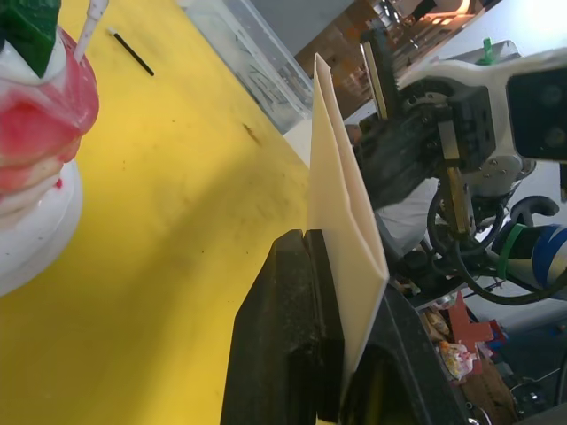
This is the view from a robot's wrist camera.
Along the camera's viewing axis, the spot at (218, 97) is 37 cm out.
Looking through the camera, the spot at (235, 122) is about 37 cm away.
The spot at (485, 182) appears at a camera distance of 28 cm.
The range from the camera to the spot at (386, 191) is 15 cm.
Relative to the camera, the spot at (172, 235) sits at a depth of 22 cm.
